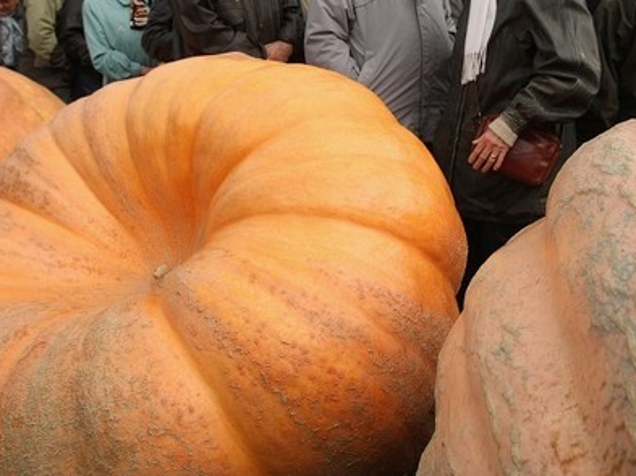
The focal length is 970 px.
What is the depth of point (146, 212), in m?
1.92
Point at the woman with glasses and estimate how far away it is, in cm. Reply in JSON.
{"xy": [510, 59], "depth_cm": 235.3}
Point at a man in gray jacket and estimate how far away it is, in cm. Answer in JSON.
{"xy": [384, 2], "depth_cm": 264.6}
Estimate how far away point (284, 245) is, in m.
1.66
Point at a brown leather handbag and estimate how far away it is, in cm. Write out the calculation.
Location: (528, 154)
Opposite edges: (478, 127), (554, 169)
Size in pixels = sqrt((554 - 478)^2 + (169 - 127)^2) = 87 px
Physical size: about 20.3 cm
Distance = focal length * physical size / size in pixels = 970 * 20.3 / 87 = 226.3 cm
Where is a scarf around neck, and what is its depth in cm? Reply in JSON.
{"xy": [489, 0], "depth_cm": 238.4}
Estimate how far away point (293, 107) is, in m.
1.85
